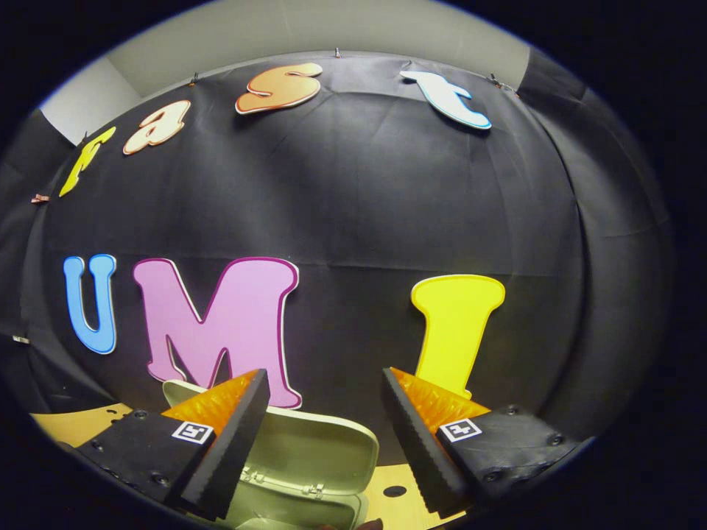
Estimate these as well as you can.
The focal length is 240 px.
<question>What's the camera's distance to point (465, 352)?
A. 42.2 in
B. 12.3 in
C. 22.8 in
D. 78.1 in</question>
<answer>B. 12.3 in</answer>
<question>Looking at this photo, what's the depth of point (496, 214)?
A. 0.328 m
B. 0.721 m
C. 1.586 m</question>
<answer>A. 0.328 m</answer>
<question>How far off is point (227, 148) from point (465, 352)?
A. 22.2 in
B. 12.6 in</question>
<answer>A. 22.2 in</answer>
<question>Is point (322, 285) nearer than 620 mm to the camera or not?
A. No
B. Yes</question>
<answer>B. Yes</answer>
